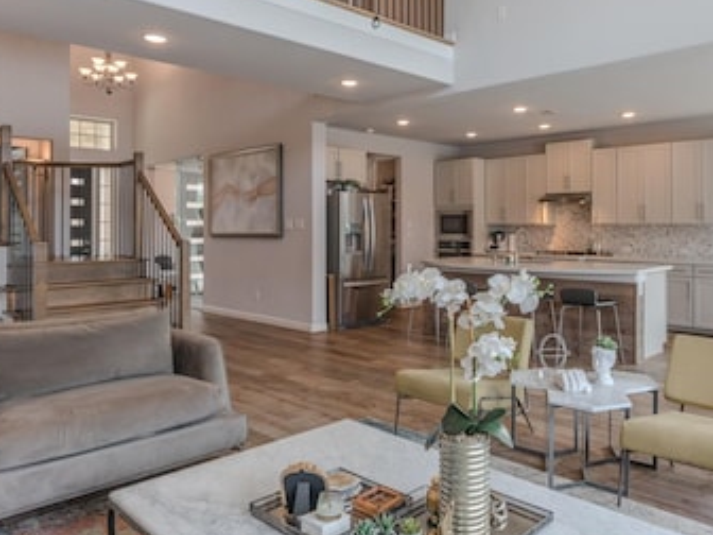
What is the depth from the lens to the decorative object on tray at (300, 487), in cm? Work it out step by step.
Edge pixels: (297, 462), (297, 519)
Real size parallel to the image plane ≈ 17.4 cm
Size in pixels = 519 − 462 = 57 px
Focal length ≈ 600 px
Distance = focal length × real size ÷ size in pixels = 600 × 17.4 ÷ 57 = 183.2 cm
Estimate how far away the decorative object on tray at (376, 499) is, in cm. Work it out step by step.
Edge pixels: (351, 511), (405, 494)
Real size parallel to the image plane ≈ 17.9 cm
Size in pixels = √((405 − 351)² + (511 − 494)²) = 57 px
Distance = focal length × real size ÷ size in pixels = 600 × 17.9 ÷ 57 = 188.4 cm
